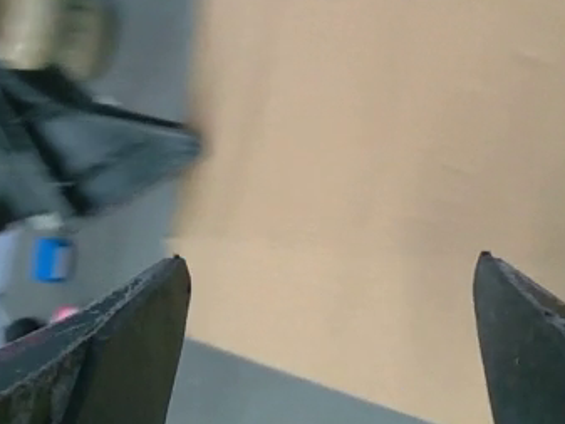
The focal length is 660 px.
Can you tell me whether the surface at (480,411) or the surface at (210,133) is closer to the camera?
The surface at (480,411)

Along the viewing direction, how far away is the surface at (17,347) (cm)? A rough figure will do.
10 cm

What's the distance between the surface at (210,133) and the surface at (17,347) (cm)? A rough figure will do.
27 cm

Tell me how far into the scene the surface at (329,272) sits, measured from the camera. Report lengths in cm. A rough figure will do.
28 cm

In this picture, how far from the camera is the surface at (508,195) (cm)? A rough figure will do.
21 cm

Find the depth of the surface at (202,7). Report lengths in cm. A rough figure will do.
39 cm

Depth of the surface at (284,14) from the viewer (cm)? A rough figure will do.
32 cm

